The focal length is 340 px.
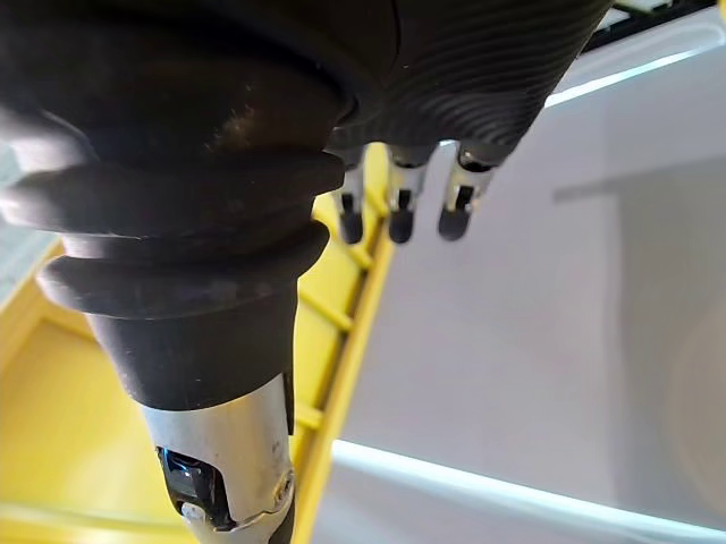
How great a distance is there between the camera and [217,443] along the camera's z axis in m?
0.08

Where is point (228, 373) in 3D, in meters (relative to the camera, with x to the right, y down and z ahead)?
(-0.027, 0.019, 0.074)

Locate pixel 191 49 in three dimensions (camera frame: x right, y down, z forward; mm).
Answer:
(-21, -31, 44)

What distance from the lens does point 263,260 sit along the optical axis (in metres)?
0.06

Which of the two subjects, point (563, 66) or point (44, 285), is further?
point (563, 66)

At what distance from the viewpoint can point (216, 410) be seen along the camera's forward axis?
77 mm

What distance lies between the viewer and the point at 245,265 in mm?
61

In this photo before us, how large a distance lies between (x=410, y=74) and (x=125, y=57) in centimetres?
5.9

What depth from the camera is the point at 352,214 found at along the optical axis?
0.16 m

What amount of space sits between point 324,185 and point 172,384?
52 mm

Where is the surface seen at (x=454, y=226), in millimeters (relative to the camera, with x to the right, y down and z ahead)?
(55, -32, 186)

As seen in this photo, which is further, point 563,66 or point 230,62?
point 563,66

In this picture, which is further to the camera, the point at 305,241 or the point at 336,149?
the point at 336,149

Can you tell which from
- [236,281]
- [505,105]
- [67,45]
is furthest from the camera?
[505,105]

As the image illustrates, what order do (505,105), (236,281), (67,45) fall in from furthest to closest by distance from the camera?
(505,105), (236,281), (67,45)

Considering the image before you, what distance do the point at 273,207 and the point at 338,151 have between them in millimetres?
68

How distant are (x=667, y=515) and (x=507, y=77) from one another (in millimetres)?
814

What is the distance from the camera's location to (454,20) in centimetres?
6.6

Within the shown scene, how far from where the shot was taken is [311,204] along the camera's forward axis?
0.07 meters

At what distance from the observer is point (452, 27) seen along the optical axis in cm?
6.7

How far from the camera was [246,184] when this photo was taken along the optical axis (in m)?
0.05

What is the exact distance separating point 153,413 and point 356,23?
0.09 metres

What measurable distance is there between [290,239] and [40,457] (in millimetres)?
205
